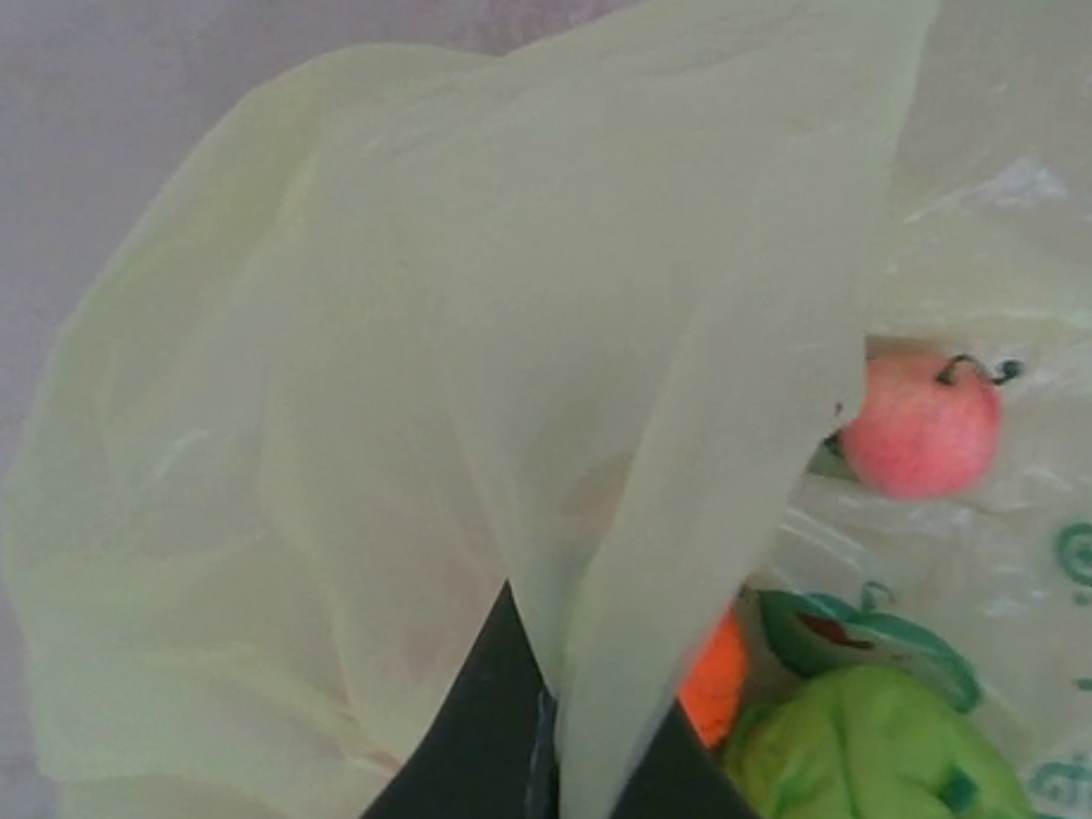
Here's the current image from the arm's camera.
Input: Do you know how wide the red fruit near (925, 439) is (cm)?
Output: The breadth of the red fruit near (925, 439) is about 3.6 centimeters.
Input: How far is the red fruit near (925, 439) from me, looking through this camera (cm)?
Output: Measured from the camera, the red fruit near (925, 439) is 24.0 centimeters away.
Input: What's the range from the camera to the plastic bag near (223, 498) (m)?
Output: The plastic bag near (223, 498) lies at roughly 0.283 meters from the camera.
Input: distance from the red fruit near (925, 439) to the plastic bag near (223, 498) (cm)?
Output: From the red fruit near (925, 439) to the plastic bag near (223, 498) it is 20.4 centimeters.
